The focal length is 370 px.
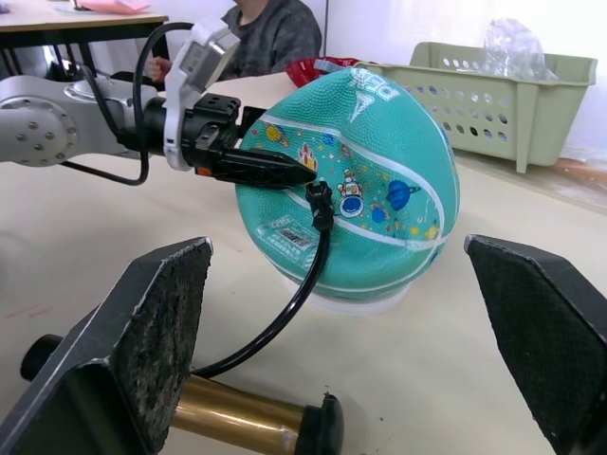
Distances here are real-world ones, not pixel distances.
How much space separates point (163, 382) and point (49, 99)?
28.8cm

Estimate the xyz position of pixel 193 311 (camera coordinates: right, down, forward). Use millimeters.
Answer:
(-26, 21, 89)

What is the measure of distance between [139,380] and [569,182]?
0.542 m

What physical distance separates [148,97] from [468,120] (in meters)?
0.387

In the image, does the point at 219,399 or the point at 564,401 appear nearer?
the point at 564,401

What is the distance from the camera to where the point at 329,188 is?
264 millimetres

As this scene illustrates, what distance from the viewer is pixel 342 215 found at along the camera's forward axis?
25.4 centimetres

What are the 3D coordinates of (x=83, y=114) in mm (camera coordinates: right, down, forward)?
(-169, -85, 286)

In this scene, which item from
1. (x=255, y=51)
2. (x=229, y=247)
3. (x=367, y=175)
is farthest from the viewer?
(x=255, y=51)

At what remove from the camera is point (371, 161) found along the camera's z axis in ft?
0.816

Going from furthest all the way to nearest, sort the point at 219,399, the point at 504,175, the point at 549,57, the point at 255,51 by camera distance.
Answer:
the point at 255,51 > the point at 549,57 > the point at 504,175 > the point at 219,399

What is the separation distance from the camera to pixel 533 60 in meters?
0.472

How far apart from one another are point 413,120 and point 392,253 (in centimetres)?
9.1

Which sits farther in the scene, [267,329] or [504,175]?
[504,175]

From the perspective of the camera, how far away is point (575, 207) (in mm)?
412

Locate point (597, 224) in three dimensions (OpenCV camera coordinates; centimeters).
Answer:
(31.1, 0.1, 38.4)

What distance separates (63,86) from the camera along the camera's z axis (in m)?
0.291

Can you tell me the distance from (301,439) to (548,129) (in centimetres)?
43.8

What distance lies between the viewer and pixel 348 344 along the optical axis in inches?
10.51

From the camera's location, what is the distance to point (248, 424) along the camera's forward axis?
0.195m

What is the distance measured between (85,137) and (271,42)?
0.933 m

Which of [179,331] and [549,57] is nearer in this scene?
[179,331]

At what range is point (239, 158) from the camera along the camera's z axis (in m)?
0.270
